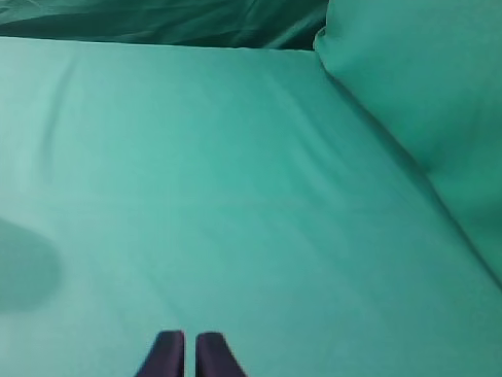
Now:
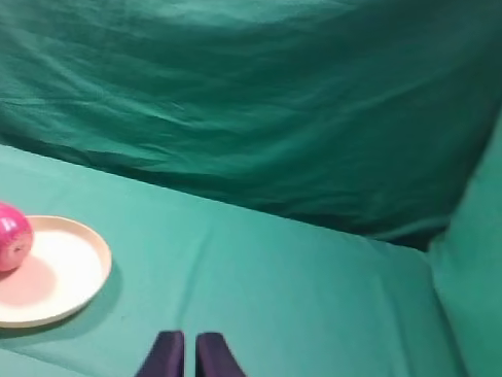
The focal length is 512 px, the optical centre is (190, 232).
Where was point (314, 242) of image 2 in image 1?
[194, 58]
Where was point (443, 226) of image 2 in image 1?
[323, 19]
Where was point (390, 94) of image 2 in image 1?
out of view
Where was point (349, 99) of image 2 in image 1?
out of view
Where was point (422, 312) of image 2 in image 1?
[319, 91]
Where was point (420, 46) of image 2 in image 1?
out of view
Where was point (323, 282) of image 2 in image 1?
[210, 85]
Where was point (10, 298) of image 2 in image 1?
out of view
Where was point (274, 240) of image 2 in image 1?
[148, 62]
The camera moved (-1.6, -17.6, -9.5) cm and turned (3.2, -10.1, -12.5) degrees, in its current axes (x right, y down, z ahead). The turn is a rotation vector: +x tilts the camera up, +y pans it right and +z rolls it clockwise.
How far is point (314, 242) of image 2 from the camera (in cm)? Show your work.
Same point in image 1: (194, 58)
Lens distortion: small
With the camera's turn undone = (194, 58) rotated by (-3.2, 10.1, 12.5) degrees = (319, 100)
Shift in y = 100 - 242 = -142 px
Pixels from centre = 100 - 232 = -132 px
Depth = (focal length × move down - pixels from centre × move ahead) / shift = (512 × (-17.6) - (-132) × (-9.5)) / (-142) = (-9011.2 - 1254) / (-142) = -10265.2 / (-142) = 72.3 cm
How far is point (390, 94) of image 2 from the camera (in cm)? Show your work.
Same point in image 1: out of view, so can't triangulate
Depth by eye ≈ 66.9 cm
